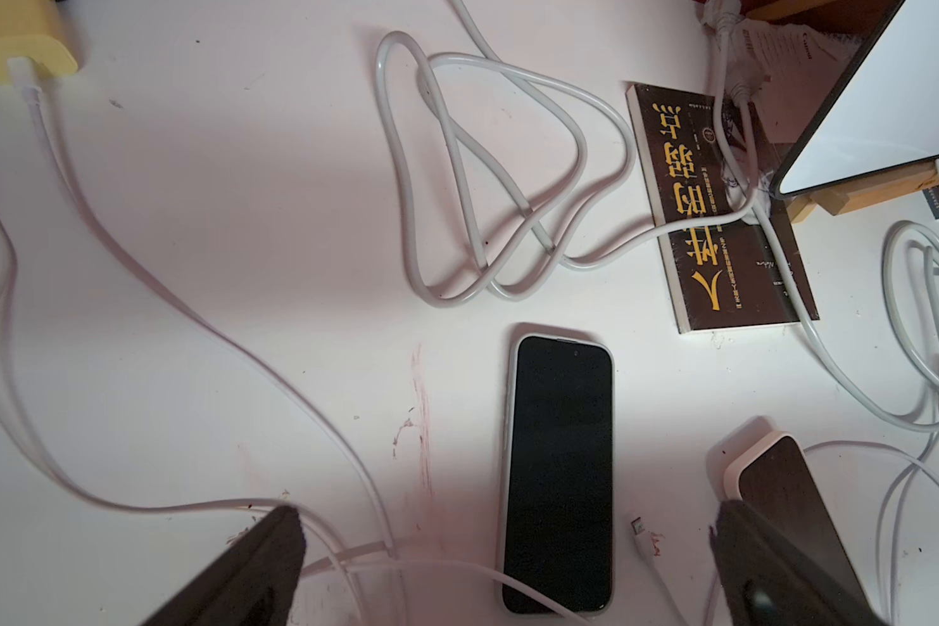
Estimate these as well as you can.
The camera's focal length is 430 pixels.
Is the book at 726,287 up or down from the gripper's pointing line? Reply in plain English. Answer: To aim directly at the book at 726,287, the end effector must shift, in its own frame, down.
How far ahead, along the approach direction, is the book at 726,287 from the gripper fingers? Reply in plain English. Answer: Roughly 24.3 cm.
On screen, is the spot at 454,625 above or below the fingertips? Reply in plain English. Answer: The spot at 454,625 appears below the fingertips in the photo.
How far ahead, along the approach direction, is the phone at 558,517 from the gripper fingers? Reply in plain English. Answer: Roughly 10.5 cm.
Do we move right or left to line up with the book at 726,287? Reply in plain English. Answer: That's right.
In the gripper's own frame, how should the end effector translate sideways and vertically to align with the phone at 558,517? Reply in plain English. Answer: It's 2.9 cm right and 14.4 cm down in the gripper's frame.
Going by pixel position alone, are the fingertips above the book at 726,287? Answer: No.
